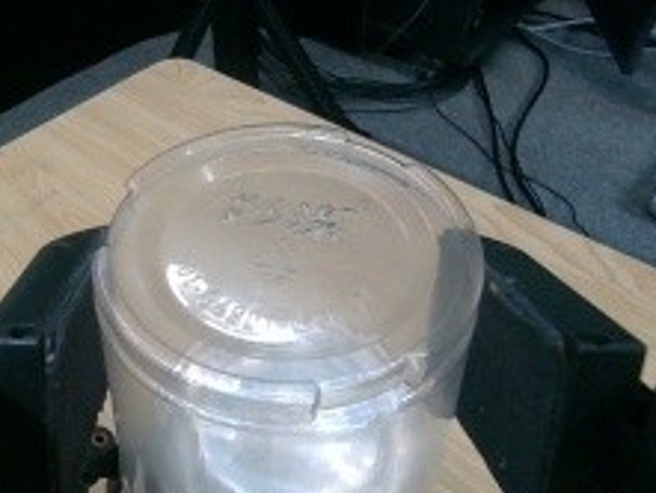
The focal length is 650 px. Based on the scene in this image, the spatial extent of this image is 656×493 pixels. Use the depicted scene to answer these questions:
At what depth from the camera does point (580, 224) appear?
53.36 inches

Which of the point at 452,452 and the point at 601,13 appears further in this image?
the point at 601,13

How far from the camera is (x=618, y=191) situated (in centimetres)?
143.4

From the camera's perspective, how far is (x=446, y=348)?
84 mm

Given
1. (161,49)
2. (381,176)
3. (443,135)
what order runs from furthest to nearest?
(161,49)
(443,135)
(381,176)

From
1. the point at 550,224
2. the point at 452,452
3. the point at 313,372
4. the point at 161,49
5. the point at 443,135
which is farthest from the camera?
the point at 161,49

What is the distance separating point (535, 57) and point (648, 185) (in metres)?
0.527

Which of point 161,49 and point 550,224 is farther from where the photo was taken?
point 161,49

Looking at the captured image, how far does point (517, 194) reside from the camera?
140.7 cm

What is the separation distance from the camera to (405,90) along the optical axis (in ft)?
5.412

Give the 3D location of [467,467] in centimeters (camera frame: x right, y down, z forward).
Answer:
(6.2, 10.1, 30.9)

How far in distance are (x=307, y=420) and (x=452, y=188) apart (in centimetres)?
38.9

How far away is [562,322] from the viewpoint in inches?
3.23

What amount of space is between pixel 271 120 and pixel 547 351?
0.441 m

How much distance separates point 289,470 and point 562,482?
3.3 centimetres

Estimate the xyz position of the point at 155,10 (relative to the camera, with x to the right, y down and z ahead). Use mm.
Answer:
(-453, -623, 1644)

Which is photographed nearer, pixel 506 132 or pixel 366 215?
pixel 366 215

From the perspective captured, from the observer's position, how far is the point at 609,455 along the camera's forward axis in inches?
3.19

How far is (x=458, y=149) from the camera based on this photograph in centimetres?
151.4

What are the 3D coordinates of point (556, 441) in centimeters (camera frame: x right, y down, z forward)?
(2.6, 2.3, 8.1)

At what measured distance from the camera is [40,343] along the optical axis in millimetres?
67

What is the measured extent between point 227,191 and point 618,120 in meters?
1.679

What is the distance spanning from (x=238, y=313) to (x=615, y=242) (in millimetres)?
1355
